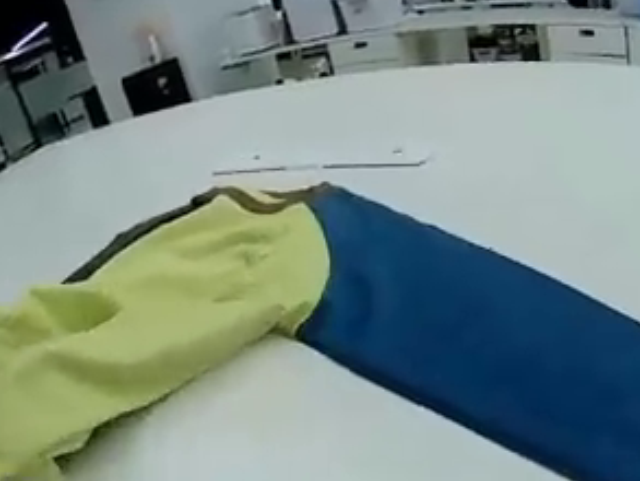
Which has the lower depth value, the spot at pixel 212,116 or the spot at pixel 418,399? The spot at pixel 418,399
Give me the range from the camera to the spot at pixel 223,370. Use mm. Around 262 mm
Tell me by how much the spot at pixel 534,377 is farther from the camera than the spot at pixel 630,440. Use mm. Around 48 mm
